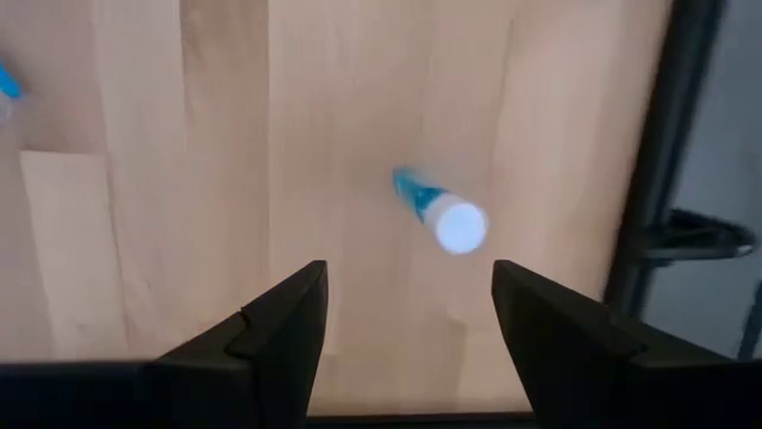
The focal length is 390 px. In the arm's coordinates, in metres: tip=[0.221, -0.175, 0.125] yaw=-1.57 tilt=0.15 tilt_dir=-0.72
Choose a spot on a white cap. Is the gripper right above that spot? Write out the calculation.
White cap: at (449, 219)
Going straight down, the gripper lands at: (374, 185)
Gap right in the image ≈ 0.024 m
Gap up in the image ≈ 0.001 m
Image right, in the arm's axes = (cos(yaw), sin(yaw)) = (cos(-1.57), sin(-1.57)) = (0.001, -1.000)
Image up, in the arm's axes = (-sin(yaw), cos(yaw)) = (1.000, 0.001)
Move = gap right × image right + gap up × image up = 0.024 × (0.001, -1.000) + 0.001 × (1.000, 0.001) = (0.001, -0.024) m
Goal = tip + move = (0.221, -0.175) + (0.001, -0.024) = (0.222, -0.199) m
Distance to move = √(0.001² + (-0.024)²) = 0.024 m
Lined up (within 0.02 m)? 0.024 ≥ 0.02, so no
